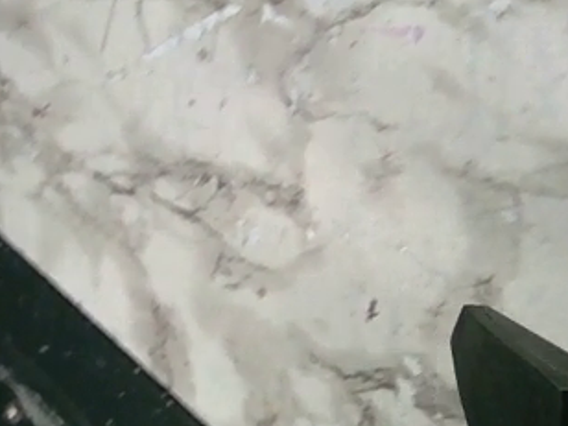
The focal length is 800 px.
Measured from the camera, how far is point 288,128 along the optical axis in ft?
1.10

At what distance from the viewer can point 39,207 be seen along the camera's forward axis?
1.406 feet

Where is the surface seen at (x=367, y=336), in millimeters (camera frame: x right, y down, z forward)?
(33, 49, 316)

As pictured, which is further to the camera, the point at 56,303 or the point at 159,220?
the point at 56,303

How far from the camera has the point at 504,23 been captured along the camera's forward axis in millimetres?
284

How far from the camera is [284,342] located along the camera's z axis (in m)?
0.34

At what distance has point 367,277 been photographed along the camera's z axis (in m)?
0.32

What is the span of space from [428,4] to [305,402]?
0.17 m

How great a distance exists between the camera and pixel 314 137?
32.8 cm

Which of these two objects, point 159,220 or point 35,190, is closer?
point 159,220

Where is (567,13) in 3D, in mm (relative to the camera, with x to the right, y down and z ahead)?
(94, -67, 272)

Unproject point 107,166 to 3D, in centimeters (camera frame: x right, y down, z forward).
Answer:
(-8.9, -2.3, 39.8)

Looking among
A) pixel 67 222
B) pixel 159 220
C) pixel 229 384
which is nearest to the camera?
pixel 229 384

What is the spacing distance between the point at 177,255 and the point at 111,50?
0.11 metres

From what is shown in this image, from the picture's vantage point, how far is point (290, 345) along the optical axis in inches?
13.25

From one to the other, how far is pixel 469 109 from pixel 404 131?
0.087ft

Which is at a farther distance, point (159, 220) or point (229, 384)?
point (159, 220)

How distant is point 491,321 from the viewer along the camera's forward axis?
0.14 metres

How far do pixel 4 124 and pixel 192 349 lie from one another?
0.587 ft

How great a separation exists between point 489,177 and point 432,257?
36 mm

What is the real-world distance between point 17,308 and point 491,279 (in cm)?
27.3

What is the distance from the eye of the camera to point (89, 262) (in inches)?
15.98

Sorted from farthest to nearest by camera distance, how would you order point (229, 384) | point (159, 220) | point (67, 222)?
point (67, 222) > point (159, 220) > point (229, 384)
